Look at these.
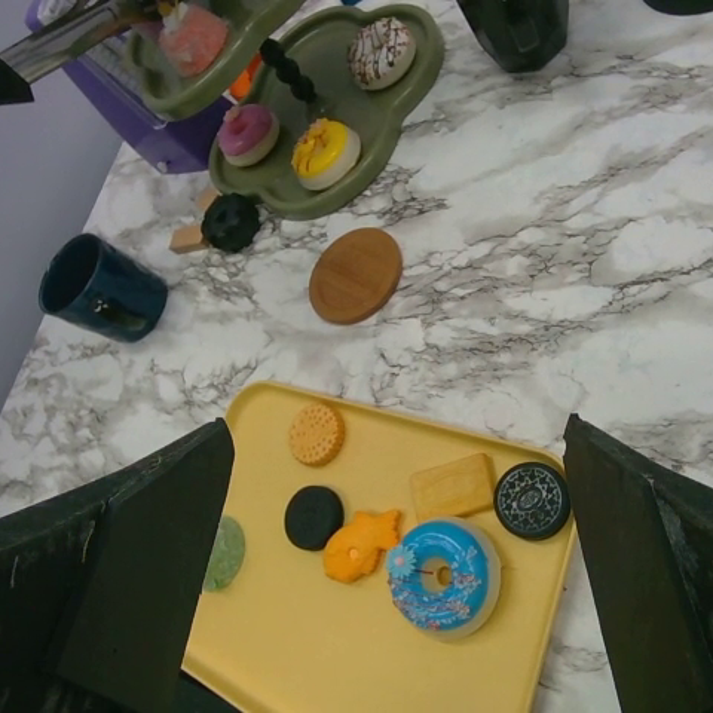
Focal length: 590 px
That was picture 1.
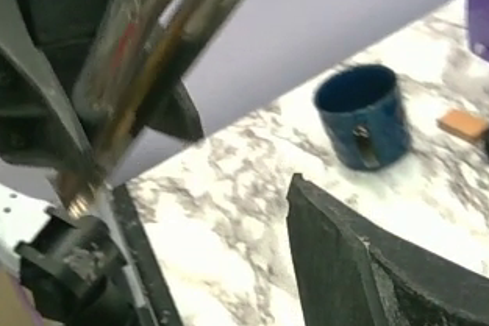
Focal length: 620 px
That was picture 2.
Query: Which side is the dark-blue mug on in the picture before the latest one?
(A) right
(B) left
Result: (B) left
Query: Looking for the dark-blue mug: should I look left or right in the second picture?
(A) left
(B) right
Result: (B) right
